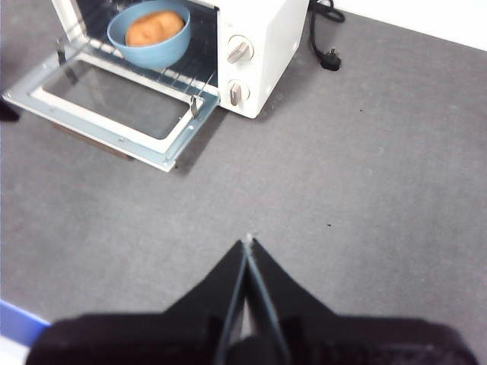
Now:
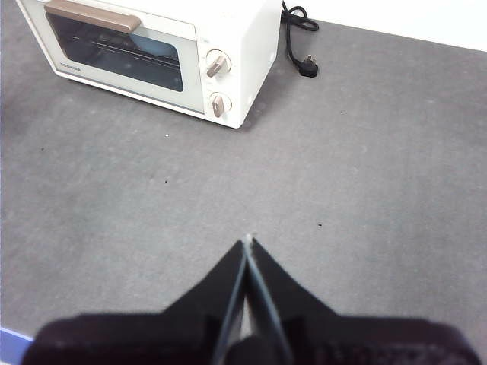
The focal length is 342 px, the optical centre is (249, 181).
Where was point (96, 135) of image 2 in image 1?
[108, 113]
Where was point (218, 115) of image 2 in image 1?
[234, 104]
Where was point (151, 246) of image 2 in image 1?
[157, 232]
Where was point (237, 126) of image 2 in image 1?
[253, 116]
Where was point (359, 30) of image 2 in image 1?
[386, 25]
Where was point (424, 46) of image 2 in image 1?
[452, 48]
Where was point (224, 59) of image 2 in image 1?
[247, 46]
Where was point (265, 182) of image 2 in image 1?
[277, 177]
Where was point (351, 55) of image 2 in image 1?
[375, 51]
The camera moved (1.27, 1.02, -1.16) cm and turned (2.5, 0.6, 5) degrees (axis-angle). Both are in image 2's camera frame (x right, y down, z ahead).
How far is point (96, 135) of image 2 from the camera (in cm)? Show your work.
Match in image 1: (108, 113)
Lens distortion: small
Corrected for the turn = (108, 113) rotated by (-2.5, -0.6, -5) degrees = (100, 141)
Shift in y = 141 - 135 = 6 px, too small to triangulate
Depth ≈ 58.5 cm
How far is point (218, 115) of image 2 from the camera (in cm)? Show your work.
Match in image 1: (234, 104)
Lens distortion: small
Corrected for the turn = (234, 104) rotated by (-2.5, -0.6, -5) degrees = (225, 121)
Shift in x = 225 - 218 = 7 px, too small to triangulate
Depth ≈ 54.4 cm
